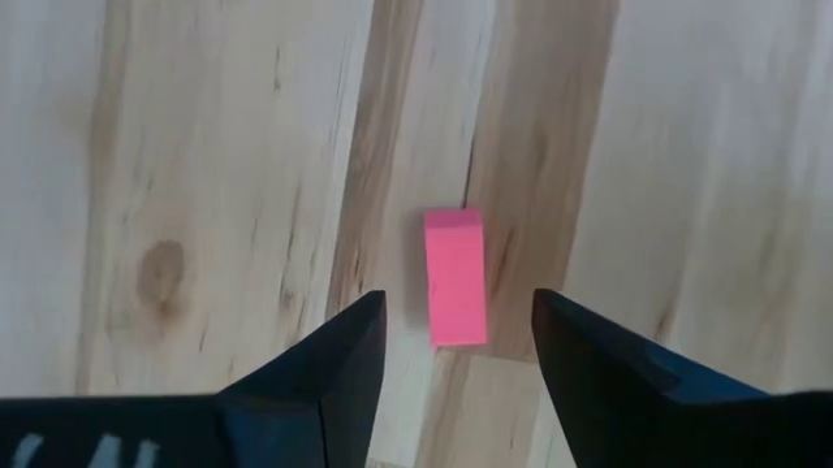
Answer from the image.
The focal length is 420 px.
Would you say the pink eraser seen at column 454, row 276 is less than 6.6 cm from the gripper's fingertips?
yes
